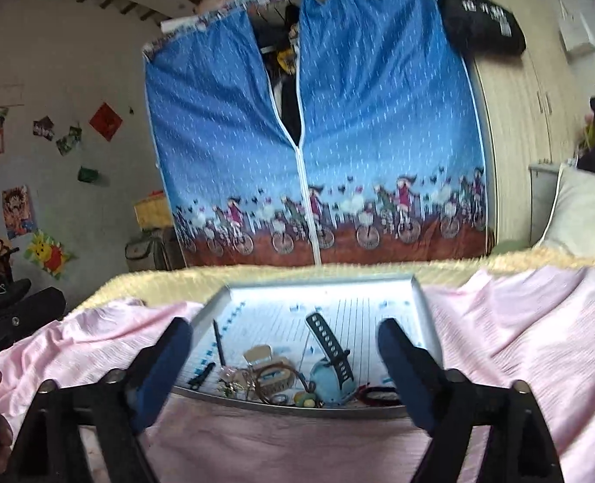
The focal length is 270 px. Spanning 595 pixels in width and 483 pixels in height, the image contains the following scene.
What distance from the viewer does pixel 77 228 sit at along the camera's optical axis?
165.6 centimetres

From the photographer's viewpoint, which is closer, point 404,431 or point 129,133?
point 404,431

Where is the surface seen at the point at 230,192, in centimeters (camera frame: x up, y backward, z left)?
(21.9, -116.0, 29.7)

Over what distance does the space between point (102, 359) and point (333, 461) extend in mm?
370

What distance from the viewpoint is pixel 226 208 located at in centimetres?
119.0

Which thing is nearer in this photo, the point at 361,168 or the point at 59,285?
the point at 361,168

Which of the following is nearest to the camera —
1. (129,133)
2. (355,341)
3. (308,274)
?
(355,341)

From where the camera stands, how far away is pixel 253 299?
1.599 feet

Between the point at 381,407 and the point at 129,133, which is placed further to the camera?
the point at 129,133

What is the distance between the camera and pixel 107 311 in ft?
1.489

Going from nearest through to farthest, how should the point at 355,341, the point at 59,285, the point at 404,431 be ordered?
the point at 404,431 → the point at 355,341 → the point at 59,285

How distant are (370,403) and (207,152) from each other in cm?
118.3

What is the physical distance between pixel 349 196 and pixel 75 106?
2.485 metres

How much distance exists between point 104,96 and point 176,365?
117.12 inches

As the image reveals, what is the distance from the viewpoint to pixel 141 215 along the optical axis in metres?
1.576

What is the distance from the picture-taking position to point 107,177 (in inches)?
77.31

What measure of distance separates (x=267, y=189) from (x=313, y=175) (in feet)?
0.677

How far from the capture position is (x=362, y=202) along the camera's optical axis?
1010 millimetres

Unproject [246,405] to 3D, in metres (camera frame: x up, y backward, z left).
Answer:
(-0.179, -0.248, 0.053)

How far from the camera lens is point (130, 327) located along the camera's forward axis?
392 millimetres

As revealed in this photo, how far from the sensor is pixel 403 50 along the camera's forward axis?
0.793m

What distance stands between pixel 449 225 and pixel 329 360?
95.1 centimetres

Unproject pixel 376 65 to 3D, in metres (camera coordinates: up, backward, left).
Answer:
(0.689, -0.849, -0.318)
